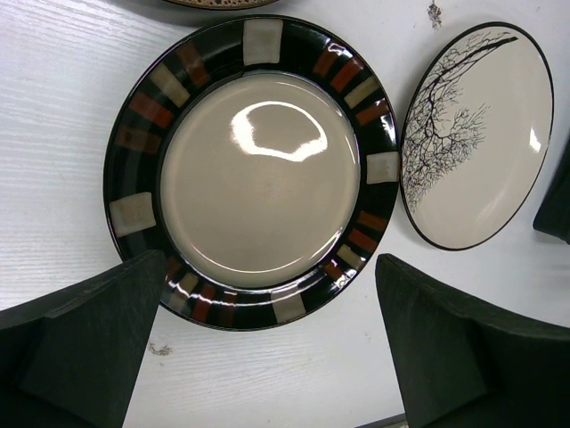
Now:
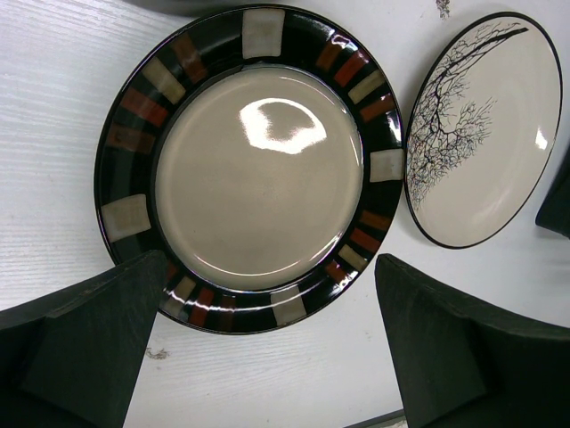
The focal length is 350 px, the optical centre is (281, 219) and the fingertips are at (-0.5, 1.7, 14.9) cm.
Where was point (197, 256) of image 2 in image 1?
[200, 253]
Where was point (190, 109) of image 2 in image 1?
[193, 112]
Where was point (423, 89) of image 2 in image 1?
[417, 95]
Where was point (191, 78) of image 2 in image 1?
[195, 83]
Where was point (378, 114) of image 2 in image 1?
[373, 118]
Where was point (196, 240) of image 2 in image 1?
[199, 237]
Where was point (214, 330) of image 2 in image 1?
[215, 326]
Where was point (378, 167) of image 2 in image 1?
[375, 169]
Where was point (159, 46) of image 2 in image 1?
[166, 53]
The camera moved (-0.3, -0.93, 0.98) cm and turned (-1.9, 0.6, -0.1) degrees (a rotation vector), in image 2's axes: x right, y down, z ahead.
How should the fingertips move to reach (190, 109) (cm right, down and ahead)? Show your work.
Same point in image 1: (193, 112)
Lens distortion: small
With the camera's turn undone = (193, 112) rotated by (1.9, -0.6, 0.1) degrees = (188, 99)
Disparity in y = 99 - 109 = -10 px
Pixels from centre = 99 - 219 = -120 px
Depth = (focal length × move down - pixels from centre × move ahead) / disparity = (350 × (-0.93) - (-120) × 0.98) / (-10) = (-325.5 - (-117.6)) / (-10) = -207.9 / (-10) = 20.8 cm
Right of the camera = (x - centre x) × depth / focal length = (190 - 281) × 20.8 / 350 = -5.4 cm
Down from the camera = (y - centre y) × depth / focal length = (109 - 219) × 20.8 / 350 = -6.5 cm
From the fingertips = (right, down, depth) - fingertips = (-5.4, -6.5, 20.8) - (-0.5, 1.7, 14.9) = (-4.9, -8.2, 5.9) cm
Would closing now pinch that exact spot? no
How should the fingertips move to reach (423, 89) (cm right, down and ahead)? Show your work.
Same point in image 1: (417, 95)
Lens distortion: small
With the camera's turn undone = (417, 95) rotated by (1.9, -0.6, 0.1) degrees = (415, 83)
Disparity in x = 415 - 423 = -8 px, too small to triangulate
Estimated depth ≈ 26.9 cm
Right of the camera ≈ 11.1 cm
Down from the camera ≈ -10.1 cm
From the fingertips = (right, down, depth) - fingertips = (11.1, -10.1, 26.9) - (-0.5, 1.7, 14.9) = (11.6, -11.8, 12.0) cm
Would closing now pinch that exact spot? no
